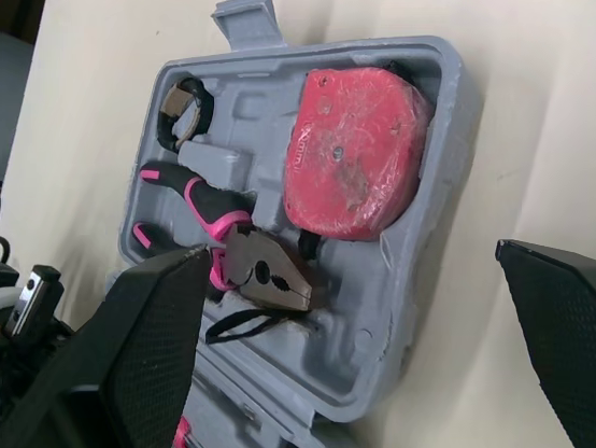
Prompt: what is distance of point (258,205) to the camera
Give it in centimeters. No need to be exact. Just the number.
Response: 18

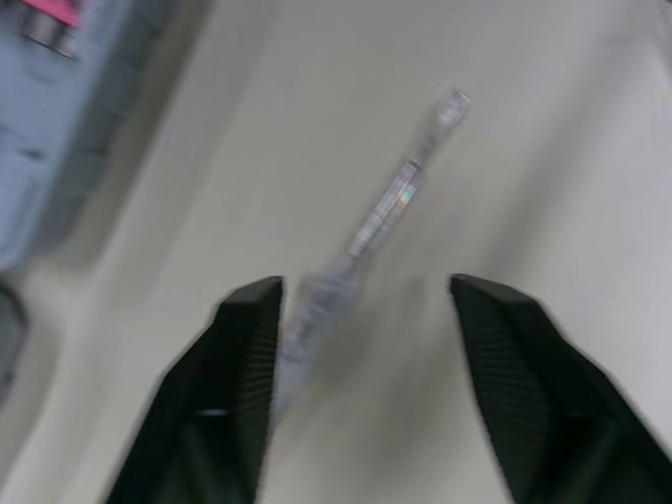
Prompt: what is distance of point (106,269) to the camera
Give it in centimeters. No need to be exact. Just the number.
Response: 12

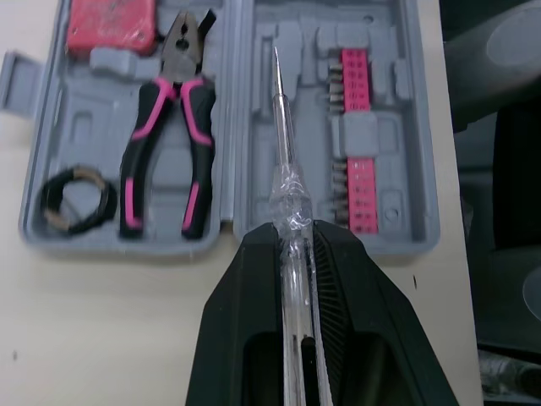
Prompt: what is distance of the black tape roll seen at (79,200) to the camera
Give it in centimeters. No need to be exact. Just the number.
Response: 20

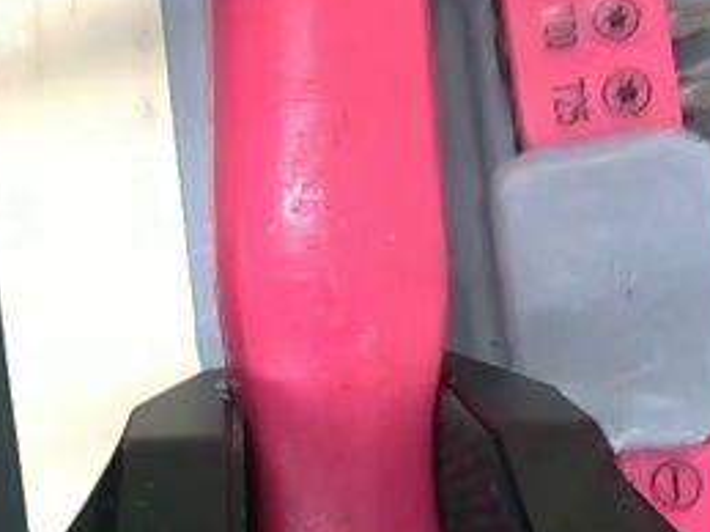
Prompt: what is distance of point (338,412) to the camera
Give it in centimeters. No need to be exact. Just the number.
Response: 9

